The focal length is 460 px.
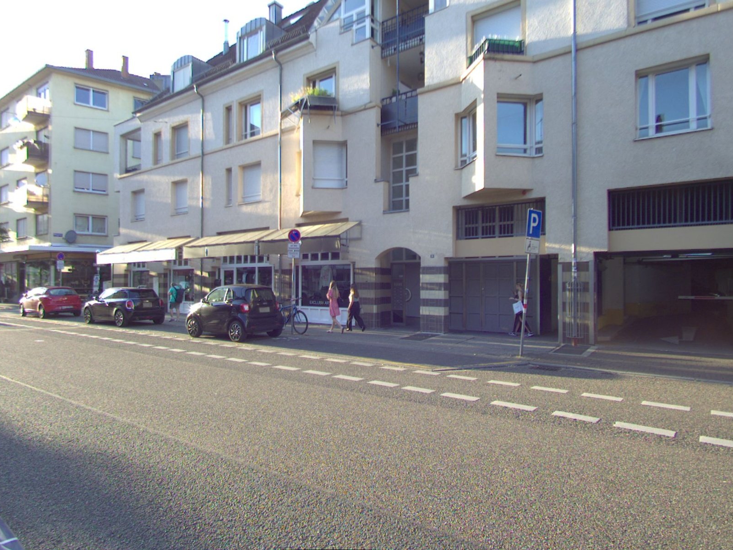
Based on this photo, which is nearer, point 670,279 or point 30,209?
point 670,279

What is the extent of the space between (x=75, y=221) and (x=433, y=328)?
97.7 feet

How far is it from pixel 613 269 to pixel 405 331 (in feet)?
23.6

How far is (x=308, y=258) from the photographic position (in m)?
17.2

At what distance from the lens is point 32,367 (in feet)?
25.2

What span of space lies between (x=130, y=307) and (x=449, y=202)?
11.6 metres

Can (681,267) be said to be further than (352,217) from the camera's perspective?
Yes

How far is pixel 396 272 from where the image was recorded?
17.1m

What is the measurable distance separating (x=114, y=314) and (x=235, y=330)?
6718 millimetres

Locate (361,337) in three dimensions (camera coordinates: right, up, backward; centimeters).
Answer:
(-16, -180, -1357)

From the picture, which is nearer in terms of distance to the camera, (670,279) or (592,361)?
(592,361)

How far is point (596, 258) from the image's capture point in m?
11.9

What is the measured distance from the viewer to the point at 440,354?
10734 millimetres

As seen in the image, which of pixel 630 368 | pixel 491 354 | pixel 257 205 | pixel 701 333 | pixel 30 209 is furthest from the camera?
pixel 30 209

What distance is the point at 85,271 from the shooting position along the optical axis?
3198 cm

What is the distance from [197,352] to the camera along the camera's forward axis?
1042 cm

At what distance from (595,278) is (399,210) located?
7460 millimetres

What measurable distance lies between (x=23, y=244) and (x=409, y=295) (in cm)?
3301

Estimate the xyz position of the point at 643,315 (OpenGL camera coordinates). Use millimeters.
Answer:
(11361, -1605, -19717)

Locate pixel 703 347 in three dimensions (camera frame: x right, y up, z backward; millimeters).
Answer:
(8060, -1681, -11591)

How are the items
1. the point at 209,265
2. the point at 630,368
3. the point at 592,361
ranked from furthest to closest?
the point at 209,265 > the point at 592,361 > the point at 630,368

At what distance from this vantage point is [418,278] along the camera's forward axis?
1617 cm

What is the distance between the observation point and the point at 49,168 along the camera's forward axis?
30.8 m
